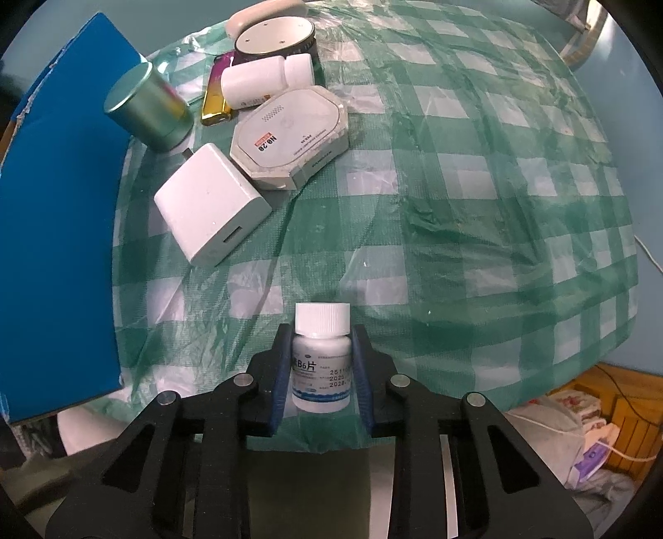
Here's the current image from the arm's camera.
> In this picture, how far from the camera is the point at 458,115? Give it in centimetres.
13 centimetres.
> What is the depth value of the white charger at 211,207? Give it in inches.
4 inches.
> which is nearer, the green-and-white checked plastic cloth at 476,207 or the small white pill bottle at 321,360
The small white pill bottle.
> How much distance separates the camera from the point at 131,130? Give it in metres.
0.12 metres.
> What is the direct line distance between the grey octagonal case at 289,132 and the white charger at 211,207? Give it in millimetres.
56 millimetres.
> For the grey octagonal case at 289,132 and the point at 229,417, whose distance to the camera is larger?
The grey octagonal case at 289,132.
